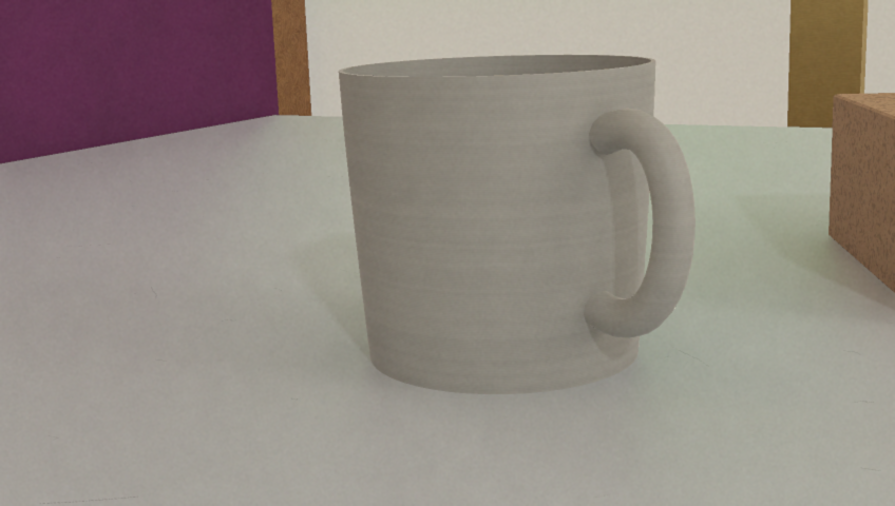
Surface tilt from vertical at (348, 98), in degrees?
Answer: 2°
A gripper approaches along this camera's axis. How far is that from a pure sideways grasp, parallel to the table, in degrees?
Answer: 13°
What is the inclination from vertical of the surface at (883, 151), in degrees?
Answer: 0°
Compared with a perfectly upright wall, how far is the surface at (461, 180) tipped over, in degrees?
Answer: 3°
